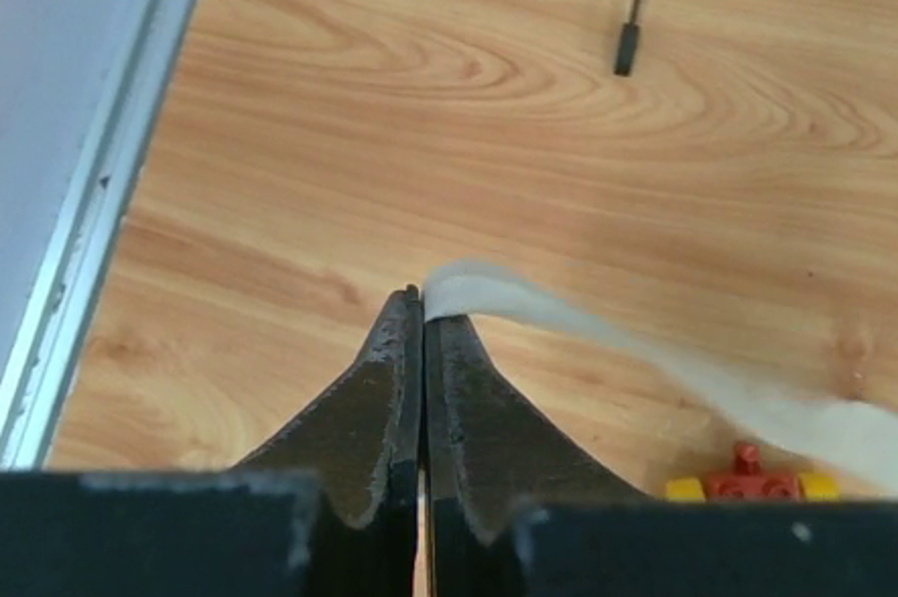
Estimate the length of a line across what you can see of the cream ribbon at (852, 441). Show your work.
True span ≈ 2.7 cm
Edge pixels: (842, 469), (867, 405)
Apparent span = √((867 − 842)² + (469 − 405)²) = 69 px
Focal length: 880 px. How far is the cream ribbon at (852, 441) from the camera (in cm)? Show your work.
Depth = focal length × true span ÷ apparent span = 880 × 2.7 ÷ 69 = 34.4 cm
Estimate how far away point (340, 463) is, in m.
0.079
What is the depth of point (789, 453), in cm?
35.1
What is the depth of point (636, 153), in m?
0.380
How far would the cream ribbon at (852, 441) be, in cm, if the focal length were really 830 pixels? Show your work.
Depth = focal length × true span ÷ apparent span = 830 × 2.7 ÷ 69 = 32.5 cm
